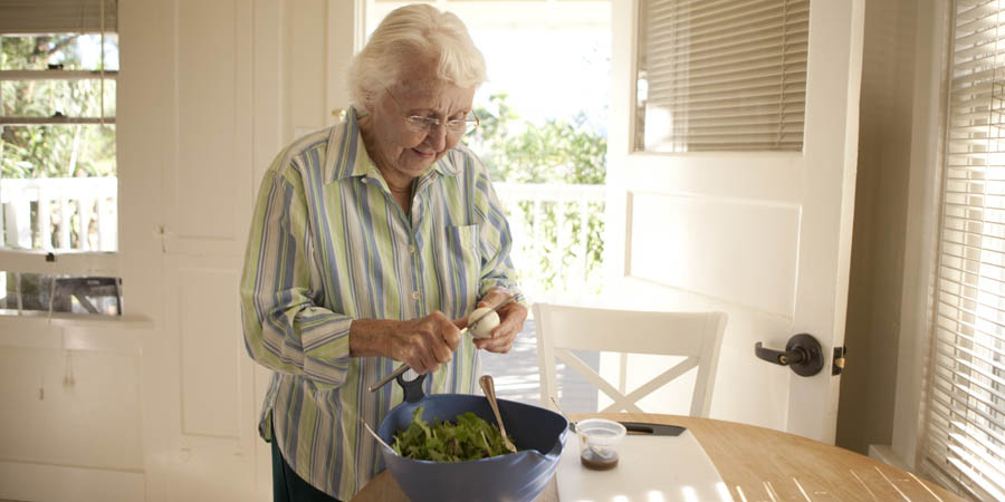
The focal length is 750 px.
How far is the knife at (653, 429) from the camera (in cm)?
149.6
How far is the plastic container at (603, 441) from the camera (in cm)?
133.3
